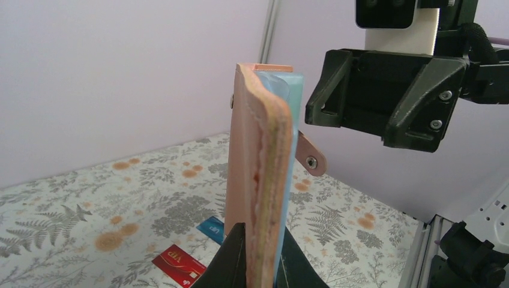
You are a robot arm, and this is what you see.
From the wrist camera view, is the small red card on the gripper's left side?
yes
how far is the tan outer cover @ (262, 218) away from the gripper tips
4cm
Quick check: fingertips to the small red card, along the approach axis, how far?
26cm
